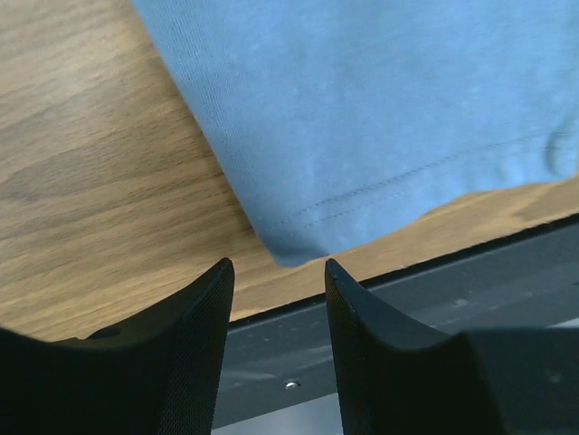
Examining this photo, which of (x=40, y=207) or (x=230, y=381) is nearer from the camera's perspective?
(x=40, y=207)

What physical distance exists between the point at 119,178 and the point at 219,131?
0.136 feet

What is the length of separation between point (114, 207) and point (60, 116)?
3.6cm

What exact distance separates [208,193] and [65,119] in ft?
0.16

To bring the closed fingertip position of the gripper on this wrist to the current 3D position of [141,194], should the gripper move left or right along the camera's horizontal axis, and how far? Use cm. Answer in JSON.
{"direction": "left", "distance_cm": 4.7}

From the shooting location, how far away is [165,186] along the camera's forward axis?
0.13 metres

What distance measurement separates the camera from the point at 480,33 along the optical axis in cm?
10.6

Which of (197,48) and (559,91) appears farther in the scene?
(559,91)

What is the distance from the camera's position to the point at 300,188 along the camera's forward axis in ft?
0.41

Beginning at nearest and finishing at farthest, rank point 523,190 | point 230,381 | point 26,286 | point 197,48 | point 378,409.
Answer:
point 378,409 → point 197,48 → point 26,286 → point 523,190 → point 230,381

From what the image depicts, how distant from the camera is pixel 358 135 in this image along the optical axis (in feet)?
0.39

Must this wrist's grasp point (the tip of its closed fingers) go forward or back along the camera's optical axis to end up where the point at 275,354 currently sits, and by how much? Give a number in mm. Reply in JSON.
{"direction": "forward", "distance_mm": 78}

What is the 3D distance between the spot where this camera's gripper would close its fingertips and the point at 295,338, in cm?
8.8

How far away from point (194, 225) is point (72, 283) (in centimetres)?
6.0

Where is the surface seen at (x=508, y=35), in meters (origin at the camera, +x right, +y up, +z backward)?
(0.067, 0.057, -0.108)

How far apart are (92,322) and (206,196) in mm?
94

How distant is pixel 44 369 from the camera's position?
0.04 m

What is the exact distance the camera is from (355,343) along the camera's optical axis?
0.233ft

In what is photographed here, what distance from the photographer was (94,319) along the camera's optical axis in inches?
6.62

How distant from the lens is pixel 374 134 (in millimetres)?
118

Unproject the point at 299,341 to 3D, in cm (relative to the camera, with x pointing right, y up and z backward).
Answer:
(0.5, -7.5, -22.2)

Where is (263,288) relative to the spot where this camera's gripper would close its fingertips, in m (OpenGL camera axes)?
(-0.008, -0.015, -0.029)

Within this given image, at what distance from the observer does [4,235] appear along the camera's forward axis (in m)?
0.13

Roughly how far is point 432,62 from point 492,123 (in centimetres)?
3.7

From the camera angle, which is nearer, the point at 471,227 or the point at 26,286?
the point at 26,286

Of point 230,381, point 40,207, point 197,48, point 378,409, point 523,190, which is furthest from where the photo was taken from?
point 230,381

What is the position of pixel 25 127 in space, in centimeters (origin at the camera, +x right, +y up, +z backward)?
(-7.8, 2.8, -10.3)
